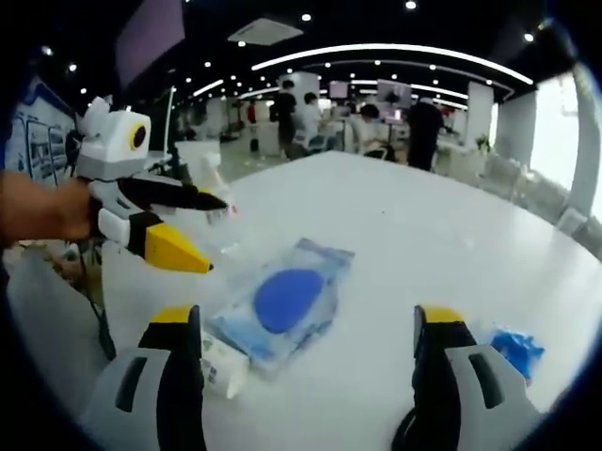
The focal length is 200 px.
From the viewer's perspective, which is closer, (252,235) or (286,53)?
(252,235)

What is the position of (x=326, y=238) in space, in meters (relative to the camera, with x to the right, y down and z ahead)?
(0.042, 0.033, 0.385)

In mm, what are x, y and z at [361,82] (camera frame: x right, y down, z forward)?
(1642, -4071, 4628)

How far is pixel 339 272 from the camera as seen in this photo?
288 millimetres

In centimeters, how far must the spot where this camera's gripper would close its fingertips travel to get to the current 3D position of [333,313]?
12.2

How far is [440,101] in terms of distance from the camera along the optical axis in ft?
13.181

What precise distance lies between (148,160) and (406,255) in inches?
32.89

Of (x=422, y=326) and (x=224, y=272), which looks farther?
(x=224, y=272)

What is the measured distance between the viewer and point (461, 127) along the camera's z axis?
12.929ft

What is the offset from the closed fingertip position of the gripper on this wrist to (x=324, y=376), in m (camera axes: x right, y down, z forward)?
(0.008, 0.109, 0.036)

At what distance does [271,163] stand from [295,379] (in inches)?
155.16

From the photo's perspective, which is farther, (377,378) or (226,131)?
(226,131)

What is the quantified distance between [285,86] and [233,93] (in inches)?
93.72

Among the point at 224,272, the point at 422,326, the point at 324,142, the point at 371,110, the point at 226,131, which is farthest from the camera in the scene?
the point at 226,131

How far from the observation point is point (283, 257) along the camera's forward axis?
1.049 ft

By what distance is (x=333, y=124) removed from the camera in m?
3.366

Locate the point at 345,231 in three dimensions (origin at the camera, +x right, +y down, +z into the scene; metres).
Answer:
(0.082, 0.021, 0.402)

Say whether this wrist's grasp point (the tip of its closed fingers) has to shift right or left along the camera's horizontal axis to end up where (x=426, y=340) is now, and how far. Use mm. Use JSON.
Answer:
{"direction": "right", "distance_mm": 43}

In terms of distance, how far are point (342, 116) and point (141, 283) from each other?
12.085 ft

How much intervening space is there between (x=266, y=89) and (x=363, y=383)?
6.148 meters

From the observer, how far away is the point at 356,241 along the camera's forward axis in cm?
37.5

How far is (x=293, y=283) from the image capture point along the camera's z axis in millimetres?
272

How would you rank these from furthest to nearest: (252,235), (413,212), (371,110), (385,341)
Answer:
(371,110) → (413,212) → (252,235) → (385,341)

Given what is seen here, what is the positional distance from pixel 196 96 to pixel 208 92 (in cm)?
35.1

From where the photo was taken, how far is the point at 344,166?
0.833 metres

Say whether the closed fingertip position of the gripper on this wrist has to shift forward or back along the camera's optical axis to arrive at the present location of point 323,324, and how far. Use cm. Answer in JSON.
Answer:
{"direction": "forward", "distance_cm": 9.1}

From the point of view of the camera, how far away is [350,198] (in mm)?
544
